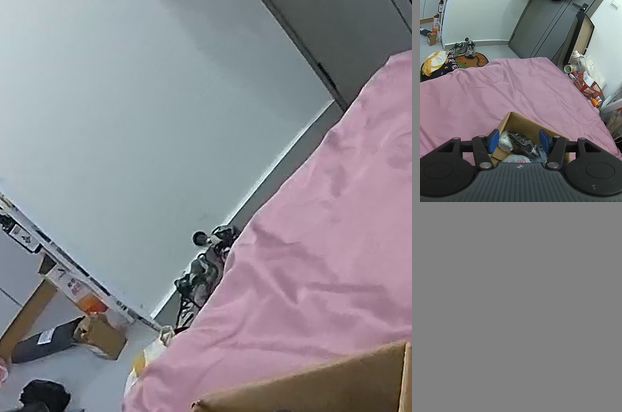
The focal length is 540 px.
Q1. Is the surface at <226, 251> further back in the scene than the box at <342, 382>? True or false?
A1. True

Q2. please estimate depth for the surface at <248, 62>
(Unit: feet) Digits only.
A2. 5.2

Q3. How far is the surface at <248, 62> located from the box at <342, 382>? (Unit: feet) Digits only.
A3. 4.7

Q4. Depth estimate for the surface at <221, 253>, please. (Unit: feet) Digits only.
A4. 4.7

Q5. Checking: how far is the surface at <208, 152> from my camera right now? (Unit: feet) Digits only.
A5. 5.1

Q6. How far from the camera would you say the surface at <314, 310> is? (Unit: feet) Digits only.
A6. 1.4

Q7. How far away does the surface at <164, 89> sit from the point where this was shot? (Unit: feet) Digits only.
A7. 4.9

